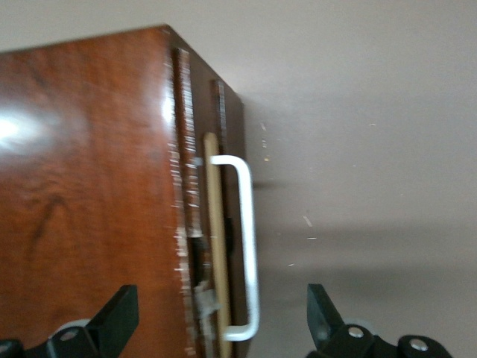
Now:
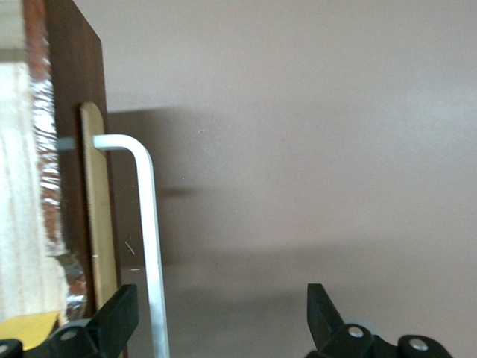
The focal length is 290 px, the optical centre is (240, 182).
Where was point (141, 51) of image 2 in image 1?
[322, 54]
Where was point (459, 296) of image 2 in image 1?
out of view
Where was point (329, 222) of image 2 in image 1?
out of view
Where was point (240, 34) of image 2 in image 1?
[417, 30]
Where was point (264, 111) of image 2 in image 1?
[437, 103]
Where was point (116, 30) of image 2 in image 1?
[301, 37]
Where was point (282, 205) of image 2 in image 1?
[449, 190]
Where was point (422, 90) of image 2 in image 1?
out of view
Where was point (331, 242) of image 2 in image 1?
out of view
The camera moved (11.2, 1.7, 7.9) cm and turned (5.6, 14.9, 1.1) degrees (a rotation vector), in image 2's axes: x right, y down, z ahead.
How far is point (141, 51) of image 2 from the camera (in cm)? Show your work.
Same point in image 1: (322, 54)
Lens distortion: small
Without the rotation = (322, 54) rotated by (-5.6, -14.9, -1.1) degrees = (241, 90)
Disparity in x = 241 - 141 = 100 px
Pixels from centre = 241 - 240 = 1 px
Depth = (focal length * move right - pixels from centre * move ahead) / disparity = (290 * 11.2 - 1 * 7.9) / 100 = (3248 - 7.9) / 100 = 3240.1 / 100 = 32.4 cm
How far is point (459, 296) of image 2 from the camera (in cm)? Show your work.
Same point in image 1: out of view, so can't triangulate
Estimated depth ≈ 33.5 cm
